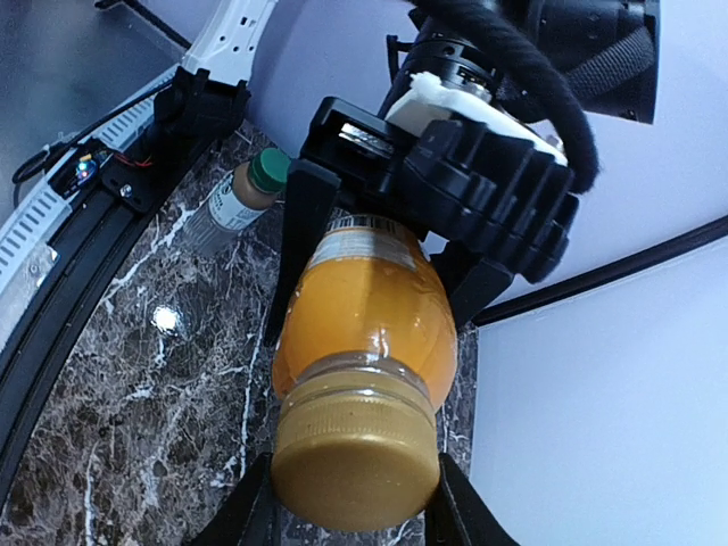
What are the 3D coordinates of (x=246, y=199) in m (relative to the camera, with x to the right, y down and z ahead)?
(-0.099, -0.069, 0.347)

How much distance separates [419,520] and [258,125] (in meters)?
0.72

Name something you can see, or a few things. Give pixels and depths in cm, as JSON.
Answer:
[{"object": "gold cap", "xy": [355, 455], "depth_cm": 7.4}]

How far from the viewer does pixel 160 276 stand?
1.292 ft

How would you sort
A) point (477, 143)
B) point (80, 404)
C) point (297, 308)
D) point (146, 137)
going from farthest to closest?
point (146, 137) > point (80, 404) > point (297, 308) > point (477, 143)

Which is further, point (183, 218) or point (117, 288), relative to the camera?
point (183, 218)

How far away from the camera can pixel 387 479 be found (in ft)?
0.25

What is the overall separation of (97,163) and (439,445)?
2.227 feet

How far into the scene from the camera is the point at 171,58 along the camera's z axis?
49.2 centimetres

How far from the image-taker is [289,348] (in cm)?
10.7

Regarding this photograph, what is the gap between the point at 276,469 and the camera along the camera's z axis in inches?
3.04

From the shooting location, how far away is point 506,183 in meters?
0.07

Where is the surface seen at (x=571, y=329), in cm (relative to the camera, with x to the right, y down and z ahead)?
(46.7, 11.8, 73.9)

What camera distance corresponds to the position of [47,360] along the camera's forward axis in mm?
277

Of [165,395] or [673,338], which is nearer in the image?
[165,395]

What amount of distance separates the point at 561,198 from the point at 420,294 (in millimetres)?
54

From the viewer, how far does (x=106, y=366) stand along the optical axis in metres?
0.32

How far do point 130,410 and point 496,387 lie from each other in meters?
0.72
